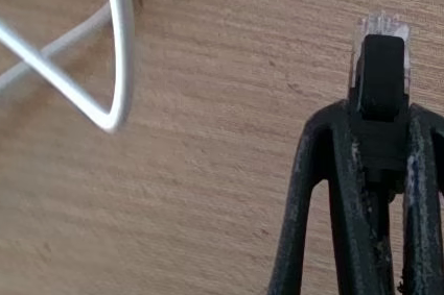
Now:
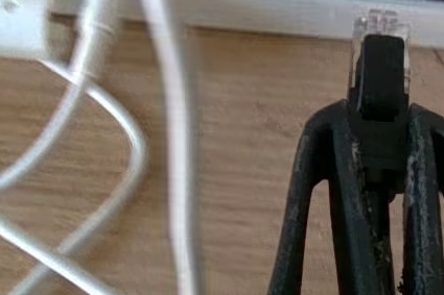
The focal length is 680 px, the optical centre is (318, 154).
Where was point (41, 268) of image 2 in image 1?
[21, 65]
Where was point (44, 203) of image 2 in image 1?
[31, 17]
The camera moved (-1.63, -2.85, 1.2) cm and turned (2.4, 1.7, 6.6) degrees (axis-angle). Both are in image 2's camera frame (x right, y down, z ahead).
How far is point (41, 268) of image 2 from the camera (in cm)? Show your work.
Match in image 1: (21, 65)
Lens distortion: small
With the camera's turn undone = (21, 65) rotated by (-2.4, -1.7, -6.6) degrees = (-9, 129)
Disparity in y = 129 - 268 = -139 px
Pixels from centre = 129 - 154 = -25 px
Depth = (focal length · move down - pixels from centre · move ahead) / disparity = (680 · (-2.85) - (-25) · 1.2) / (-139) = (-1938 - (-30)) / (-139) = -1908 / (-139) = 13.7 cm
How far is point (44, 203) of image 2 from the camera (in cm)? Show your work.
Match in image 1: (31, 17)
Lens distortion: small
With the camera's turn undone = (31, 17) rotated by (-2.4, -1.7, -6.6) degrees = (-3, 80)
Disparity in y = 80 - 203 = -123 px
Pixels from centre = 80 - 154 = -74 px
Depth = (focal length · move down - pixels from centre · move ahead) / disparity = (680 · (-2.85) - (-74) · 1.2) / (-123) = (-1938 - (-88.8)) / (-123) = -1849.2 / (-123) = 15.0 cm
